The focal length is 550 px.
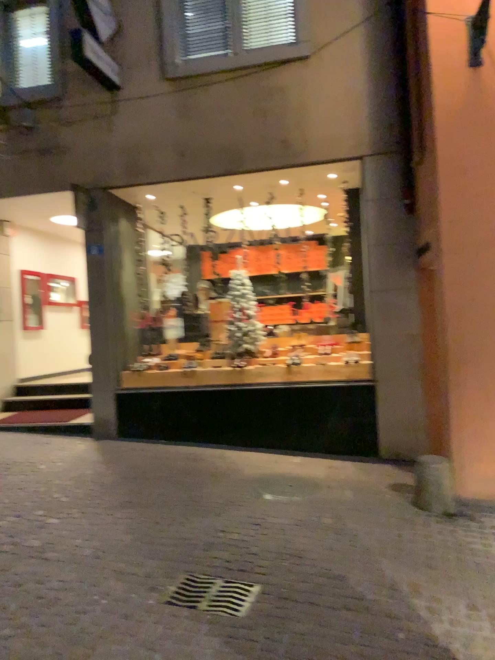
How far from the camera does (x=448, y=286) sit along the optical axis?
4.88 metres

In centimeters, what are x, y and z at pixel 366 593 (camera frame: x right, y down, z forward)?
(69, 155, 315)

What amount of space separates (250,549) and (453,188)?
344 centimetres

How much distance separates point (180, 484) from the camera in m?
4.93

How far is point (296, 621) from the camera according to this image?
282 centimetres

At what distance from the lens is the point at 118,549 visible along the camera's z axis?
143 inches

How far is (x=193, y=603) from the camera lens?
2.99 m

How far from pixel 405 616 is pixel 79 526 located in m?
2.31

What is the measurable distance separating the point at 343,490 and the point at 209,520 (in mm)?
1382

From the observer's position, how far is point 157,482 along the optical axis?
16.3ft

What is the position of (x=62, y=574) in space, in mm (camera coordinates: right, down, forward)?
(-1096, 1498, 3254)

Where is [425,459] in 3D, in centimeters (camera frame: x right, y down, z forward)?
(154, 117, 472)

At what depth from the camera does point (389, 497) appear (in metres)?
4.75

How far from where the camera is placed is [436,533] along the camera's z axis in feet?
13.3

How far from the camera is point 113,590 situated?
3107 mm
